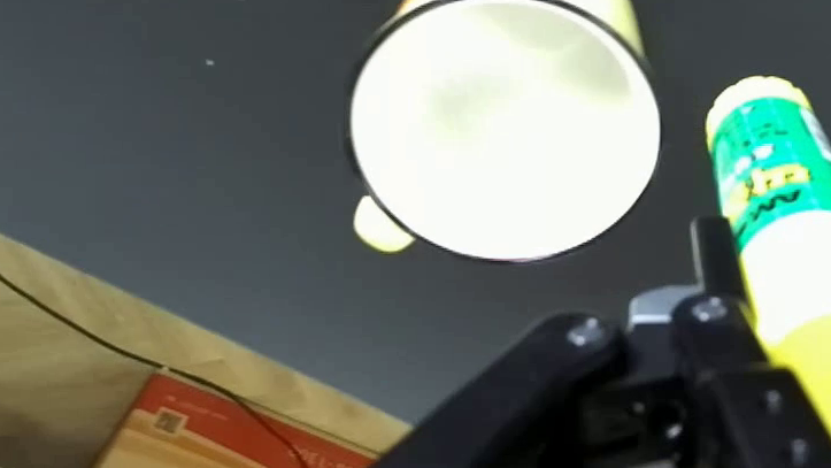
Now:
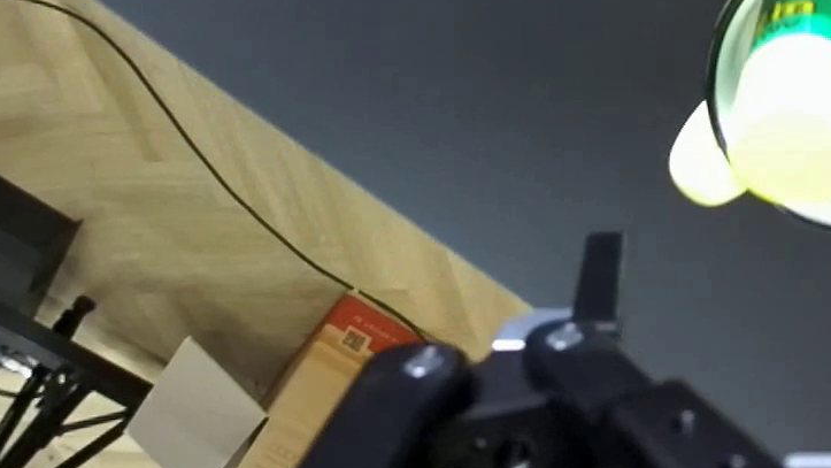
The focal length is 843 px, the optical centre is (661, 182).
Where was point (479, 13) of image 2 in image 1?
[171, 91]
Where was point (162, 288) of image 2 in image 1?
out of view
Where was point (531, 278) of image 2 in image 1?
[275, 335]
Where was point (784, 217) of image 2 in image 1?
hidden
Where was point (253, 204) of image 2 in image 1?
[33, 292]
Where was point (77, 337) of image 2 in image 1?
out of view
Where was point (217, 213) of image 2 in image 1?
out of view
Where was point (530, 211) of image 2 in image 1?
[260, 271]
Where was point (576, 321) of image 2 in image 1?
on the gripper
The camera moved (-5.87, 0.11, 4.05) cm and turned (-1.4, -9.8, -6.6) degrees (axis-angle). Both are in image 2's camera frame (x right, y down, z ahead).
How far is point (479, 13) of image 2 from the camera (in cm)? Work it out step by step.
In image 1: (171, 91)
Lens distortion: small
Without the rotation = (171, 91) rotated by (1.4, 9.8, 6.6) degrees = (360, 34)
Shift in x = 360 - 479 = -119 px
Pixels from centre = 360 - 661 = -301 px
Depth = (focal length * move right - pixels from centre * move ahead) / shift = (843 * (-5.87) - (-301) * 4.05) / (-119) = (-4948.41 - (-1219.05)) / (-119) = -3729.36 / (-119) = 31.3 cm
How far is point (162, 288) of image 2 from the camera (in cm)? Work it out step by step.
In image 1: out of view, so can't triangulate
Estimated depth ~ 152.3 cm
